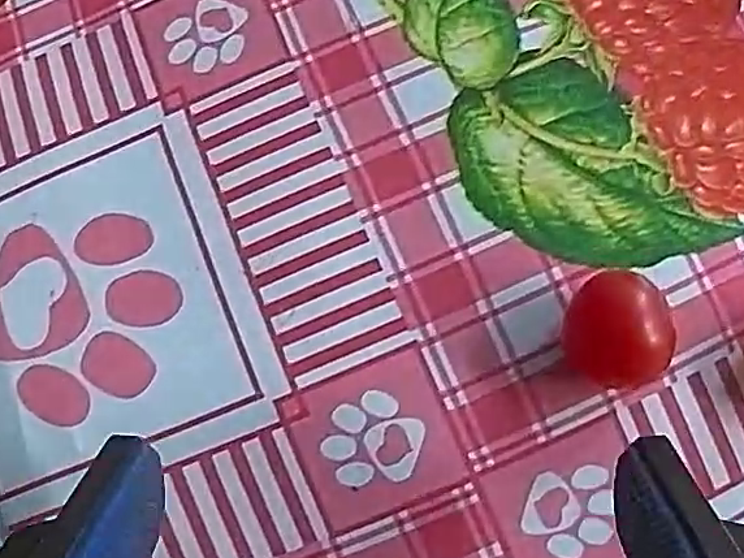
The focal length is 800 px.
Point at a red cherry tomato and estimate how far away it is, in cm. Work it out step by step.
Location: (622, 327)
Endpoints: (619, 271), (619, 386)
Span in pixels = 386 - 271 = 115 px
Actual span ≈ 2.1 cm
Distance from the camera = focal length × actual span / span in pixels = 800 × 2.1 / 115 = 14.6 cm
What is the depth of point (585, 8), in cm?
16.9
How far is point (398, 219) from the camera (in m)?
0.16
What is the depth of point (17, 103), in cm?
17.1
